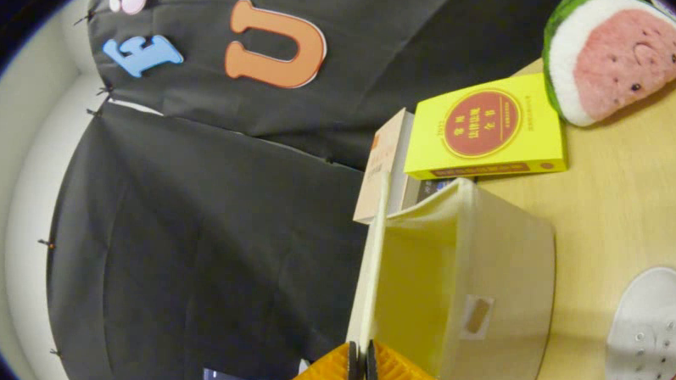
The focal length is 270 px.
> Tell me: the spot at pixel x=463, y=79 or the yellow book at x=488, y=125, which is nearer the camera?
The yellow book at x=488, y=125.
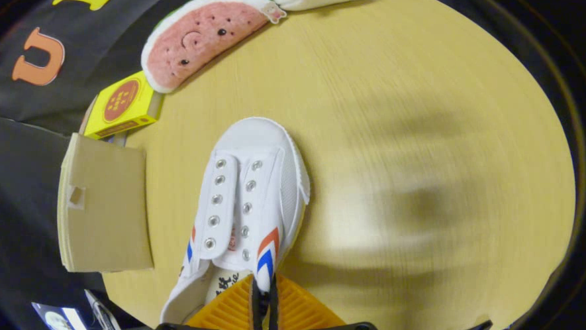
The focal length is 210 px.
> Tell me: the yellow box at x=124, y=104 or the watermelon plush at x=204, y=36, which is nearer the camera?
The watermelon plush.
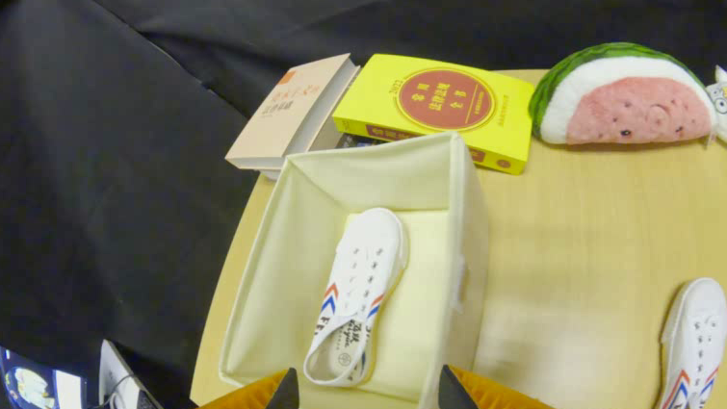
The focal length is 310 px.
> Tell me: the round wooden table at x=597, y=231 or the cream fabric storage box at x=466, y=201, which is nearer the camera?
The cream fabric storage box.
